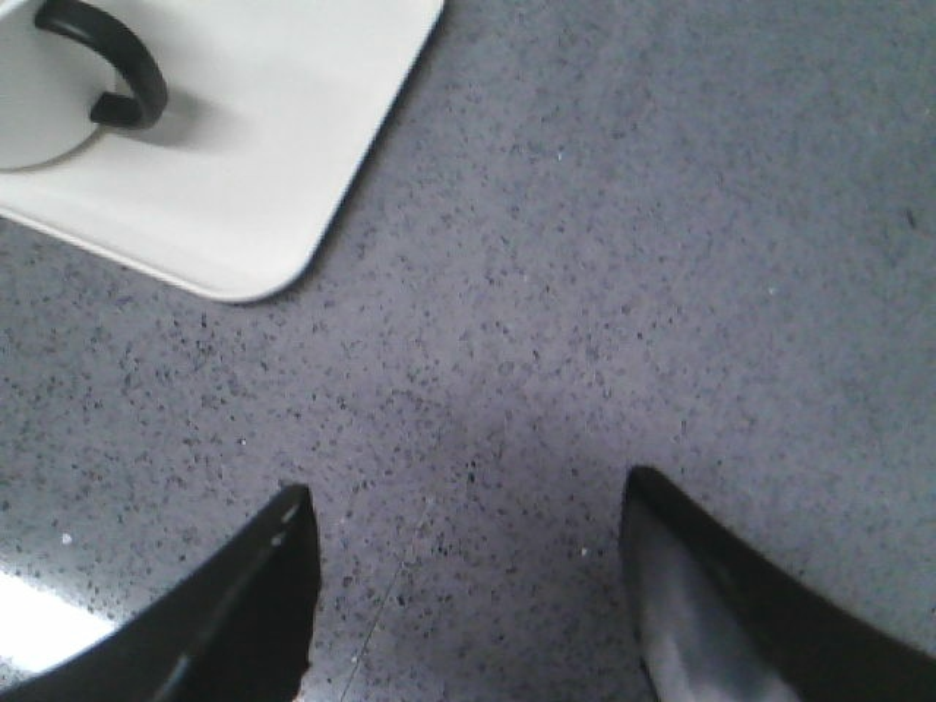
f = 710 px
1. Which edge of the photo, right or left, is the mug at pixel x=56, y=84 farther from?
right
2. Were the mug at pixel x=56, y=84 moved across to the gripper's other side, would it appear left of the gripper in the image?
no
